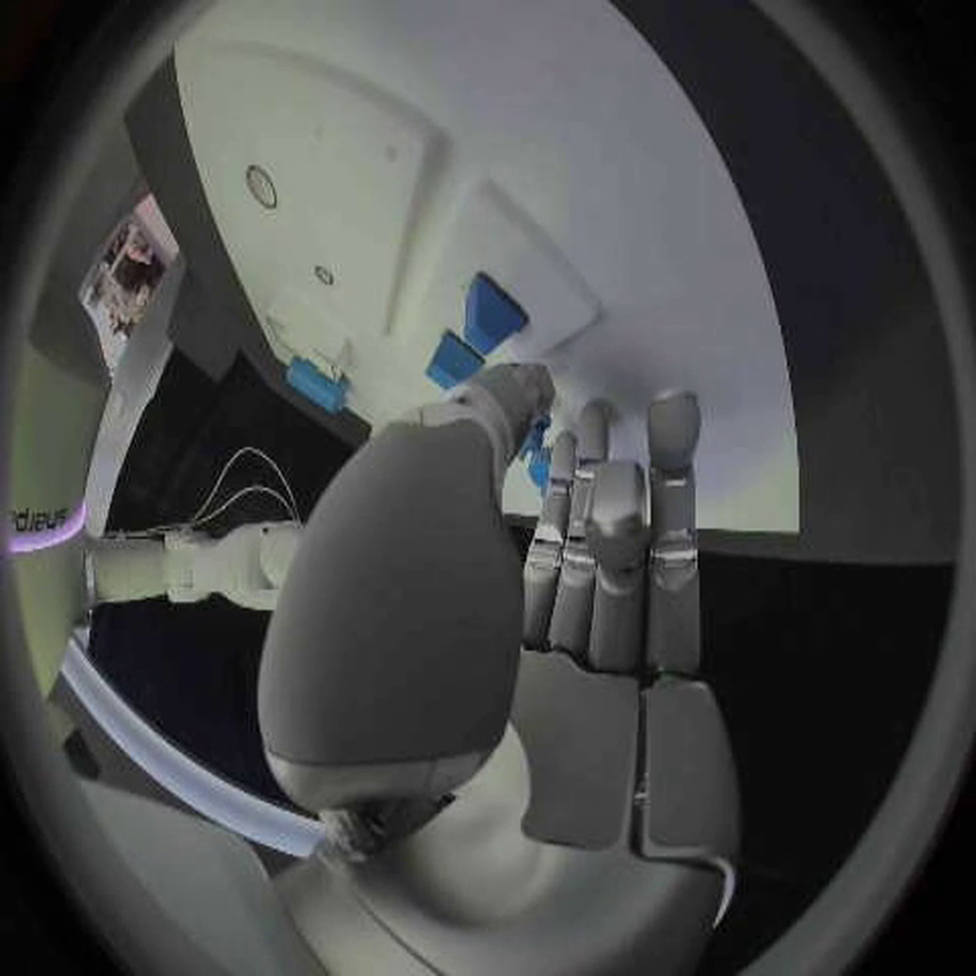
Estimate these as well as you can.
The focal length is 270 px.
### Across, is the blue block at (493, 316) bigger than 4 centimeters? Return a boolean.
false

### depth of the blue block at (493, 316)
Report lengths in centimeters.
roughly 8.8 centimeters

